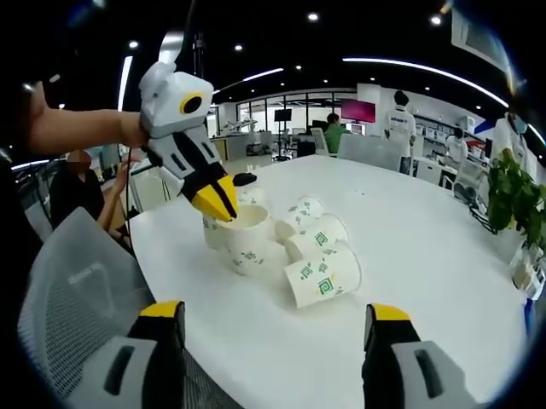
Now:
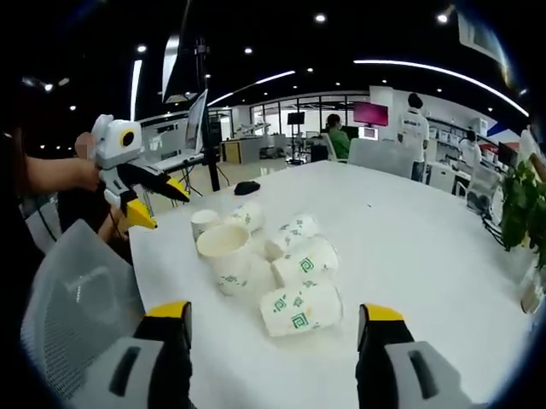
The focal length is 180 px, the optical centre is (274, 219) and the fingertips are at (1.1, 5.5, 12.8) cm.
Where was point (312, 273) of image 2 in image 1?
[327, 245]
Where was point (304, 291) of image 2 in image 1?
[327, 258]
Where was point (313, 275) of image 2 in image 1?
[330, 246]
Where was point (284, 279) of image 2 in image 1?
[302, 252]
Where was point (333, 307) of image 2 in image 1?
[353, 271]
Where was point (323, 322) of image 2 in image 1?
[345, 287]
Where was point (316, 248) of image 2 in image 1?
[326, 224]
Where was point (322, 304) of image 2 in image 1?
[344, 269]
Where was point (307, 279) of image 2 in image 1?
[325, 249]
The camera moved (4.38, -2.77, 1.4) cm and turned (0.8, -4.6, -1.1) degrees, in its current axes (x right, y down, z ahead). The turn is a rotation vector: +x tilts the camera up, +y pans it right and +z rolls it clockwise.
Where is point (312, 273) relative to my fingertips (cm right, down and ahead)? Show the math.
In image 1: (327, 245)
Lens distortion: small
Corrected for the turn = (327, 245) rotated by (-0.8, 4.6, 1.1) degrees = (343, 250)
Shift in x = 343 − 312 = 31 px
Pixels from centre = 343 − 274 = 69 px
Depth = (focal length × move right − pixels from centre × move ahead) / shift = (180 × 4.38 − 69 × 1.4) / 31 = (788.4 − 96.6) / 31 = 691.8 / 31 = 22.3 cm
Right of the camera ≈ 5.0 cm
Down from the camera ≈ 6.9 cm
From the fingertips = (right, down, depth) − fingertips = (5.0, 6.9, 22.3) − (1.1, 5.5, 12.8) = (3.9, 1.4, 9.5) cm
Between the fingers? no
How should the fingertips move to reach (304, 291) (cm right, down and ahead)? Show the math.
In image 1: (327, 258)
Lens distortion: small
Corrected for the turn = (327, 258) rotated by (-0.8, 4.6, 1.1) degrees = (343, 263)
Shift in x = 343 − 304 = 39 px
Pixels from centre = 343 − 274 = 69 px
Depth = (focal length × move right − pixels from centre × move ahead) / shift = (180 × 4.38 − 69 × 1.4) / 39 = (788.4 − 96.6) / 39 = 691.8 / 39 = 17.7 cm
Right of the camera ≈ 3.2 cm
Down from the camera ≈ 7.6 cm
From the fingertips = (right, down, depth) − fingertips = (3.2, 7.6, 17.7) − (1.1, 5.5, 12.8) = (2.1, 2.1, 4.9) cm
Between the fingers? no
